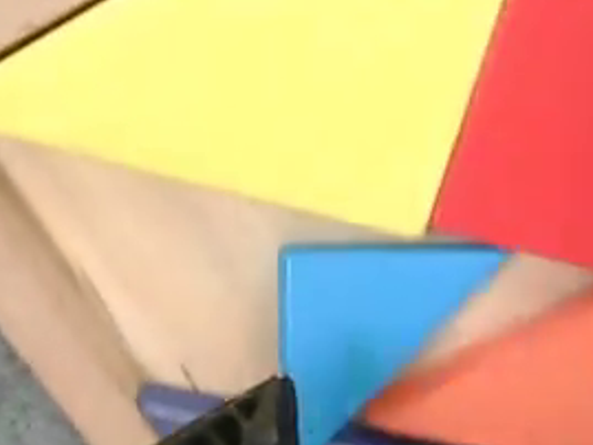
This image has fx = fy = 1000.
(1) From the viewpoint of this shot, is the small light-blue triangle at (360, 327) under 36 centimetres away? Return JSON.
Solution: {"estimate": true}
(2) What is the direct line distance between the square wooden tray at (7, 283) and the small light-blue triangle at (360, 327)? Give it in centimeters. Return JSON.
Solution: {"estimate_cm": 5.2}
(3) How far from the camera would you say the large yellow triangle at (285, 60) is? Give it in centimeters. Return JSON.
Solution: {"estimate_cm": 13.6}
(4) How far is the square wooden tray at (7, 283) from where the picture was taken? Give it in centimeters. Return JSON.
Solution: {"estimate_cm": 14.6}
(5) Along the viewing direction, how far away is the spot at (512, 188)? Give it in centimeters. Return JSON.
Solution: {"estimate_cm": 14.5}
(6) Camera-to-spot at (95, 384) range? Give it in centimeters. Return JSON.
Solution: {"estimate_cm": 15.3}
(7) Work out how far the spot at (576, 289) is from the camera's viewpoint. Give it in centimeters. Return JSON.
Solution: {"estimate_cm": 15.8}
